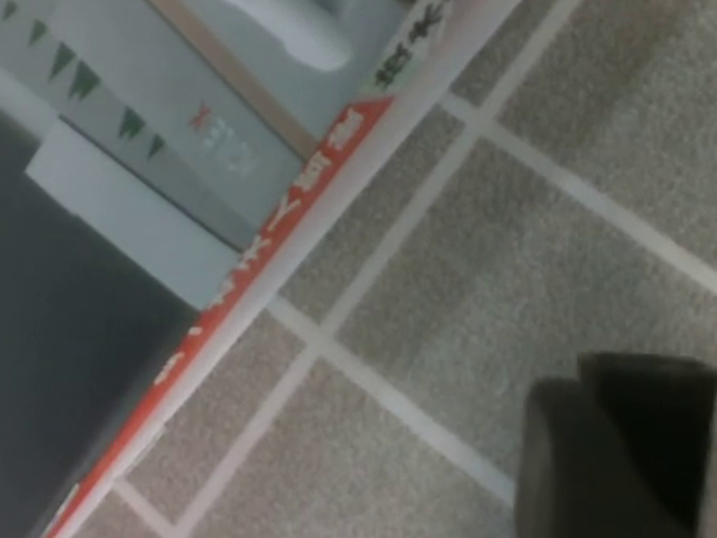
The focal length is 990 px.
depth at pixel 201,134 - 5 in
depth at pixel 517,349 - 6 in
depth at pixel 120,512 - 6 in
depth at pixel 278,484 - 6 in
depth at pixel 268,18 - 5 in
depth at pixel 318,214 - 6 in
